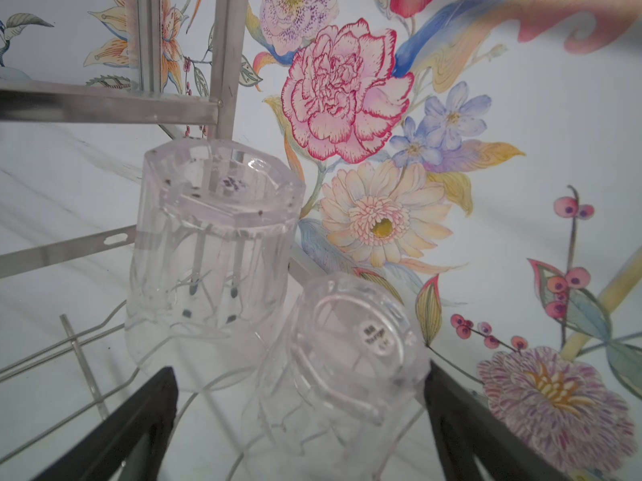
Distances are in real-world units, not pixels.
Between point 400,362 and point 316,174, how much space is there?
0.257 meters

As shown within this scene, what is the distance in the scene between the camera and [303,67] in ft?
0.983

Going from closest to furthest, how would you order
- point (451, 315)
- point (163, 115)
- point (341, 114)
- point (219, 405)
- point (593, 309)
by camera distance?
point (163, 115) → point (219, 405) → point (593, 309) → point (451, 315) → point (341, 114)

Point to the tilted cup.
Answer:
[344, 362]

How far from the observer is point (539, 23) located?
0.183 metres

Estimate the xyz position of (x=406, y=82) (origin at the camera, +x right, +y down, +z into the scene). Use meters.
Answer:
(0.074, -0.131, 0.239)

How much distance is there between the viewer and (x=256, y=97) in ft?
1.172

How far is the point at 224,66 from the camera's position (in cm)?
14.1

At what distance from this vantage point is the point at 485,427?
72 mm

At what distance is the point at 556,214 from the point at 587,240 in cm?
2.3

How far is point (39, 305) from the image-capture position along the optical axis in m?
0.177

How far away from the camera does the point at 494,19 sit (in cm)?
19.5

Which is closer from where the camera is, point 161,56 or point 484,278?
point 484,278

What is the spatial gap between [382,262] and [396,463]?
15.6 centimetres

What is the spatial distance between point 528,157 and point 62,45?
2.219 feet

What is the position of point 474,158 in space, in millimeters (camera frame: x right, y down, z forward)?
(121, -61, 223)

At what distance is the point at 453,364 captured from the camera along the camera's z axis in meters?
0.267
